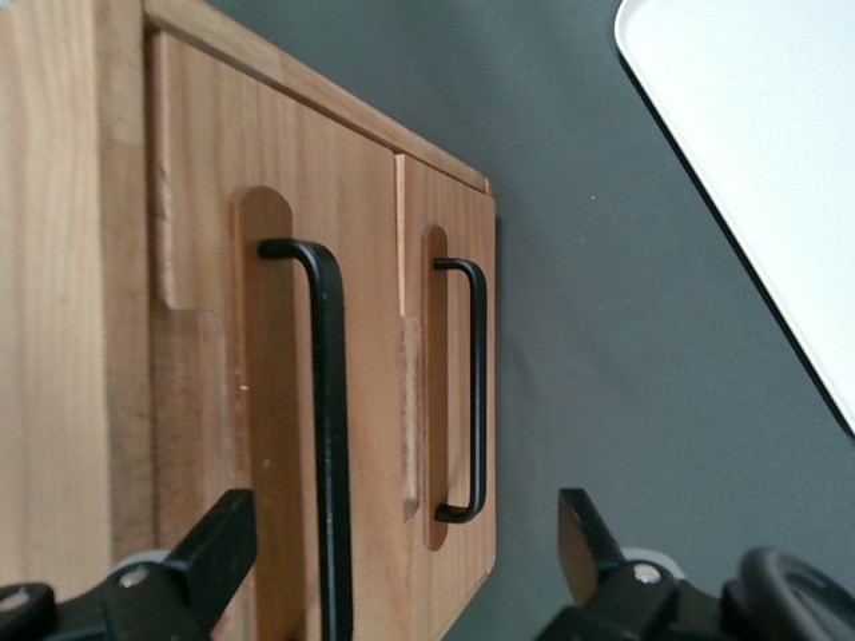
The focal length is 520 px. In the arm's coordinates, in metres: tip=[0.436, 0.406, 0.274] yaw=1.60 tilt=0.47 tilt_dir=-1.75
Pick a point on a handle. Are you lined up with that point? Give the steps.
Handle: at (315, 259)
Where the gripper would land: (586, 373)
Offset right in the picture ≈ -0.044 m
Offset up in the picture ≈ 0.075 m
Picture right, in the arm's axes = (cos(yaw), sin(yaw)) = (cos(1.60), sin(1.60)) = (-0.029, 1.000)
Picture up, in the arm's axes = (-sin(yaw), cos(yaw)) = (-1.000, -0.029)
Move = offset right · picture right + offset up · picture up = -0.044 · (-0.029, 1.000) + 0.075 · (-1.000, -0.029) = (-0.074, -0.046) m
Goal = tip + move = (0.436, 0.406) + (-0.074, -0.046) = (0.362, 0.360) m
Length of the move = √((-0.074)² + (-0.046)²) = 0.087 m
Lined up (within 0.02 m)? 0.087 ≥ 0.02, so no
